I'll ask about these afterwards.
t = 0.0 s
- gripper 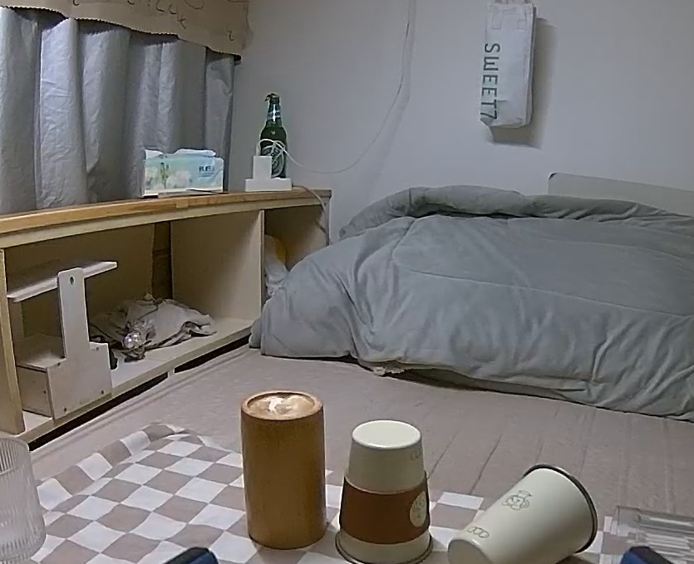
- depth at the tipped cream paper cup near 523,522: 42 centimeters
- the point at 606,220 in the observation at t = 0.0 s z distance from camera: 130 centimeters
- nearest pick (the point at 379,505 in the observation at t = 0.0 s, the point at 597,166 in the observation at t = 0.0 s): the point at 379,505 in the observation at t = 0.0 s
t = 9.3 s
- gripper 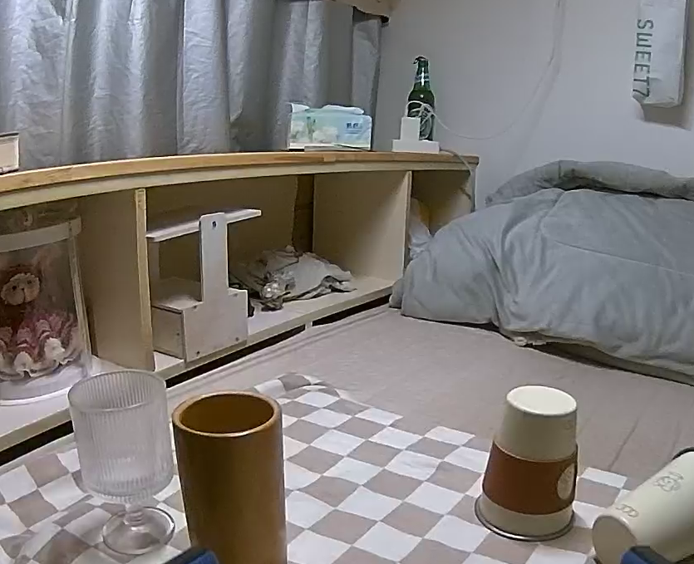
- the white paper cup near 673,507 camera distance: 37 centimeters
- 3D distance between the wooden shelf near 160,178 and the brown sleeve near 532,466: 58 centimeters
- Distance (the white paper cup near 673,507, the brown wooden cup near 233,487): 30 centimeters
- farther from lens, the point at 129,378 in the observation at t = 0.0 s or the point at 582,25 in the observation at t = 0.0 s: the point at 582,25 in the observation at t = 0.0 s
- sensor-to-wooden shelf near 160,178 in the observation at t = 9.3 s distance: 78 centimeters
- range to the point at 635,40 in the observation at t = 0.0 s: 131 centimeters
